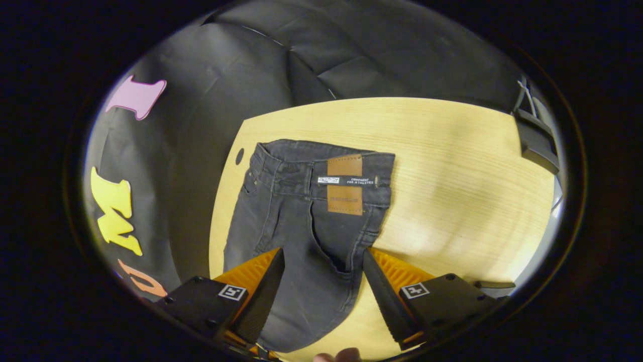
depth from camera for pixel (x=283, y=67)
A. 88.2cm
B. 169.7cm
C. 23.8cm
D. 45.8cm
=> D. 45.8cm
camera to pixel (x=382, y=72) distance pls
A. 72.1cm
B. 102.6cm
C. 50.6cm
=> C. 50.6cm
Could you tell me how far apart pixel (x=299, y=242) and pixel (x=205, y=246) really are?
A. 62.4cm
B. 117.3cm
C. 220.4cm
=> A. 62.4cm
